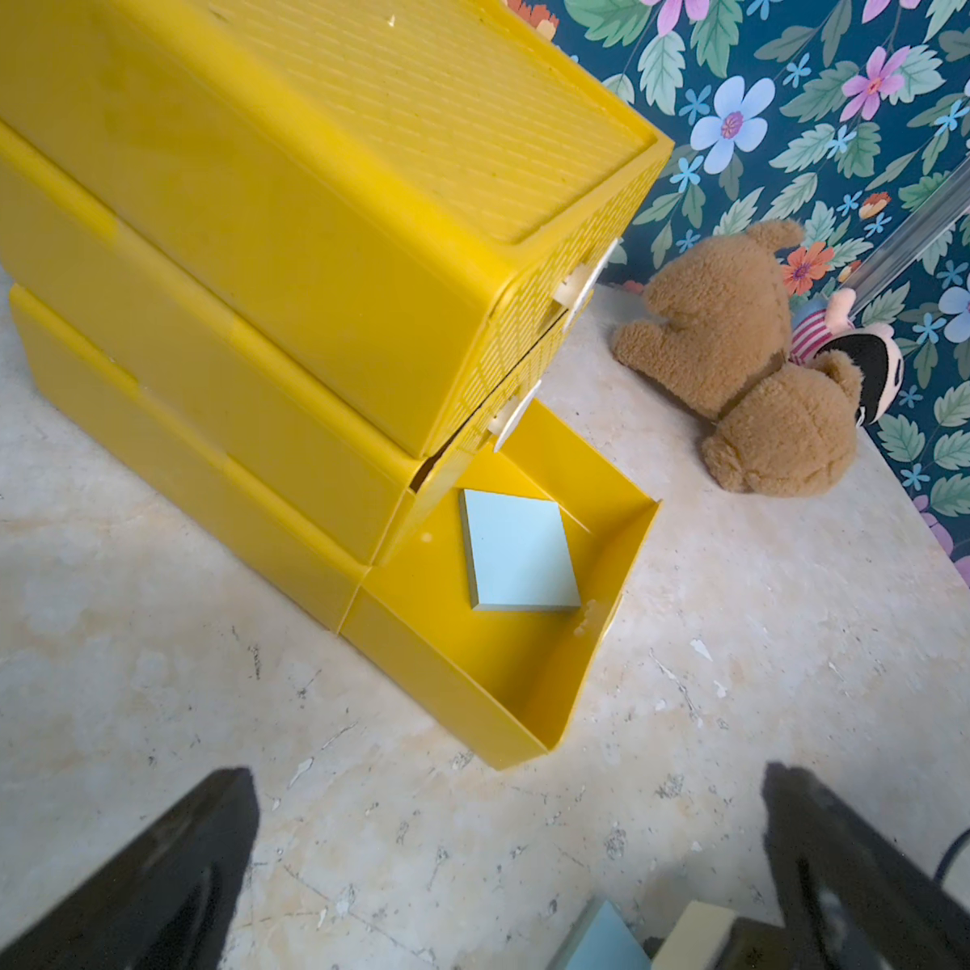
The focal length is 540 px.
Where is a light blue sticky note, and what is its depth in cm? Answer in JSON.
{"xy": [514, 530], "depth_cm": 36.8}
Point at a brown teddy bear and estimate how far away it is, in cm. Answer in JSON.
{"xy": [783, 409], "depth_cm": 46.6}
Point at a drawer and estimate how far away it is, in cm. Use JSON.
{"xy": [395, 193], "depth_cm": 13.9}
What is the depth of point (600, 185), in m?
0.19
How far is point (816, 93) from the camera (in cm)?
56.1
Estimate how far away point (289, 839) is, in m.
0.24
